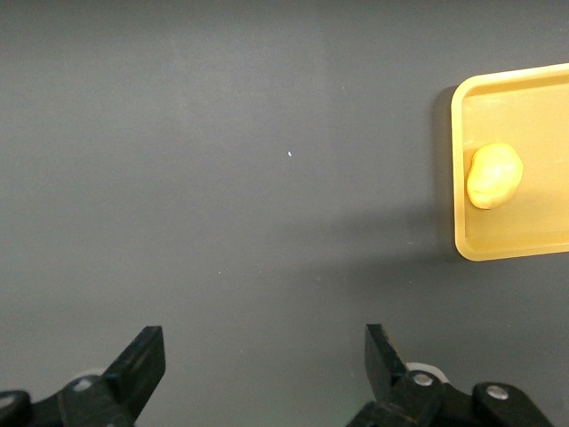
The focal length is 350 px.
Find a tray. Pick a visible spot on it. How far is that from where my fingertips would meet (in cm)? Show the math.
Where the fingertips would meet: at (265, 347), depth ~ 16.4 cm
Tray: at (518, 108), depth ~ 49.1 cm
Ahead = object depth - fingertip depth = 49.1 - 16.4 = 32.7 cm
Right of the fingertips ~ 34.3 cm
Down from the fingertips ~ -21.8 cm
Distance = sqrt(ahead**2 + right**2 + down**2) = sqrt(32.7**2 + 34.3**2 + (-21.8)**2) = 52.2 cm
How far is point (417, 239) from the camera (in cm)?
53.8
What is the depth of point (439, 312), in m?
0.563
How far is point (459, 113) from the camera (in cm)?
46.7
